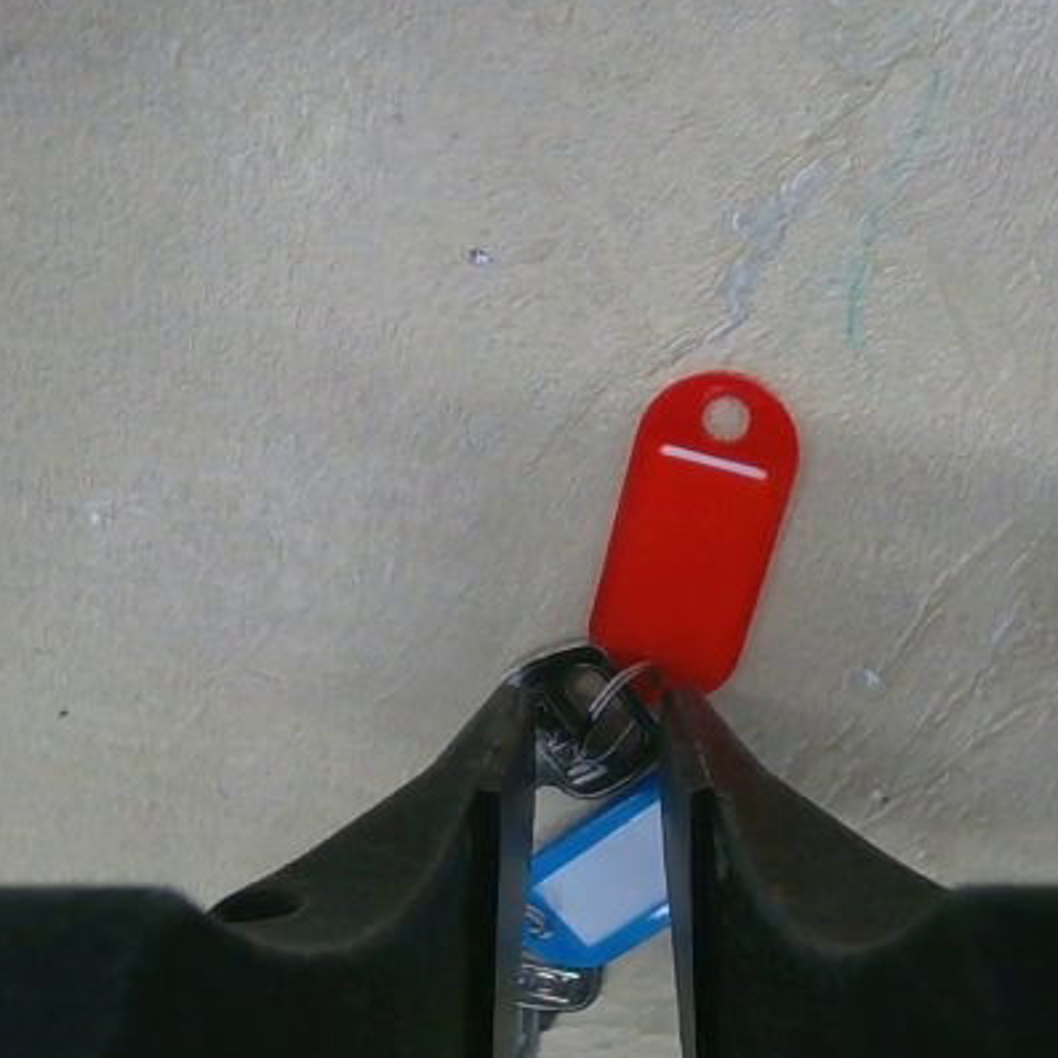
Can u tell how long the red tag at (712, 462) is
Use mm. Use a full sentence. The estimate for the length of the red tag at (712, 462) is 42 mm.
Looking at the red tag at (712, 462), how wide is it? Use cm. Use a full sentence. The span of the red tag at (712, 462) from edge to edge is 2.2 cm.
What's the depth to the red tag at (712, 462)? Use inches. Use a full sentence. Measured from the camera, the red tag at (712, 462) is 5.6 in away.
